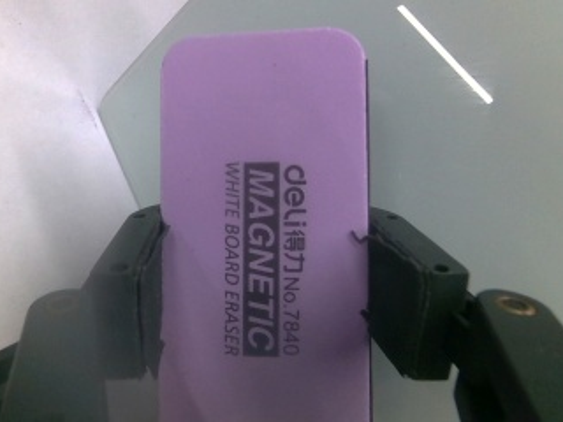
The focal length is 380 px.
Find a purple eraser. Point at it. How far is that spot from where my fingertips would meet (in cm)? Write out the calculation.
Where the fingertips would meet: at (256, 233), depth: about 11.2 cm
Purple eraser: at (264, 363), depth: about 7.6 cm
Forward = object depth - fingertip depth = 7.6 - 11.2 = -3.6 cm
Right of the fingertips: about -0.1 cm
Down from the fingertips: about 2.4 cm
Distance = sqrt(forward^2 + right^2 + down^2) = sqrt((-3.6)^2 + (-0.1)^2 + 2.4^2) = 4.3 cm
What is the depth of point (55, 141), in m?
0.155
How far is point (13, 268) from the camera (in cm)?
12.3
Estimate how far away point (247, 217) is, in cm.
7.9
